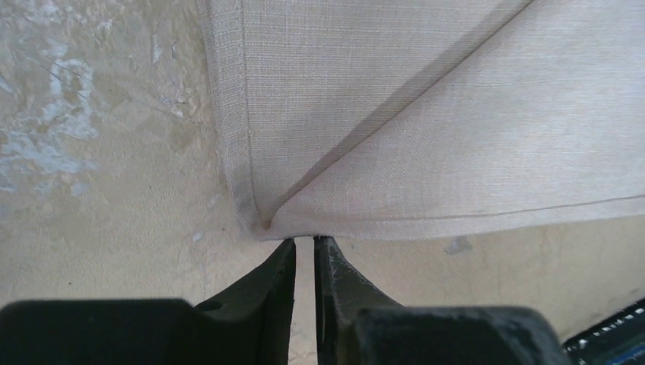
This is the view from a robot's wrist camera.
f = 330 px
Seen from the wrist camera, the cloth at pixel (433, 118) is offset from the fingertips by 5 cm right.
The cloth at pixel (433, 118) lies ahead of the gripper tips, along the gripper axis, by 4 cm.
